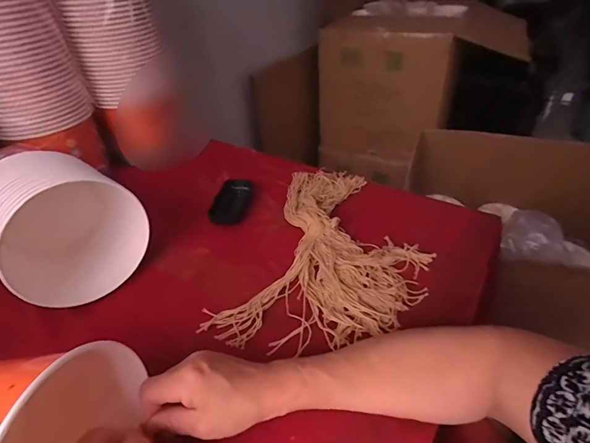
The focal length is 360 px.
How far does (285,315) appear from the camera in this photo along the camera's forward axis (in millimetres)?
442

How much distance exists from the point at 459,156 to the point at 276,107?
83.4cm

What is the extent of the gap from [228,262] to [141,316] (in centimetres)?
14.0

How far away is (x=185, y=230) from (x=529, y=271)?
2.062ft

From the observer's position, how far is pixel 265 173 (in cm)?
70.3

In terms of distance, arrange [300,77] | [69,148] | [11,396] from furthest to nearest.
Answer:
[300,77] → [69,148] → [11,396]

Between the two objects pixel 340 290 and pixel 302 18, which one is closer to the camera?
pixel 340 290

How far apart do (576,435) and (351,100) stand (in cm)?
124.3

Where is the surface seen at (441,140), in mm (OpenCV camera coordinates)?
(432, -238, 1065)

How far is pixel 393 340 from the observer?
353mm

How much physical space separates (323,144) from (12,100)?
1173 millimetres

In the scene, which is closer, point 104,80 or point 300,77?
point 104,80

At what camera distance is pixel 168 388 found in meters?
0.30

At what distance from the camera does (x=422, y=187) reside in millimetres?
1223

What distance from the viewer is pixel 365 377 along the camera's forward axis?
1.064ft

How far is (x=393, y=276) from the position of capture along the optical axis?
478 millimetres

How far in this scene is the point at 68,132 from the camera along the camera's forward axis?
0.64 metres

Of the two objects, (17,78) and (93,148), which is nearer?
(17,78)

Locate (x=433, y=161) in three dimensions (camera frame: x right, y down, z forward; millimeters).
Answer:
(438, -190, 1135)

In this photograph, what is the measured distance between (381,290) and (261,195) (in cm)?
28.4

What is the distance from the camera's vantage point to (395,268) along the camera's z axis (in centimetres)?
49.1

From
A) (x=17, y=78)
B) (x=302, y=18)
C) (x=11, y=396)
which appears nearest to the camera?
(x=11, y=396)

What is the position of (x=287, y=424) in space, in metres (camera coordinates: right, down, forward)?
(-0.007, 0.192, 0.342)
